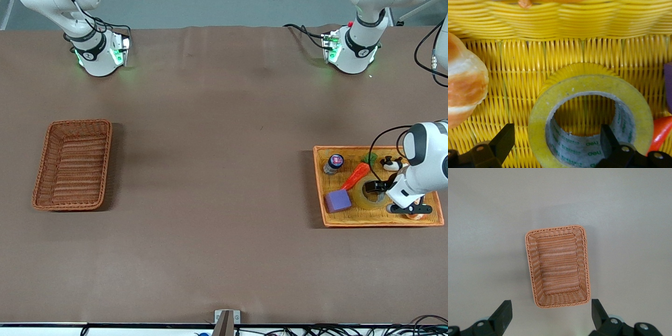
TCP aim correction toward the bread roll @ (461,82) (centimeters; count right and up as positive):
(-8, 6)
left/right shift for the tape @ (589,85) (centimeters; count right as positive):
3
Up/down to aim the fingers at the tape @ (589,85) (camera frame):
up
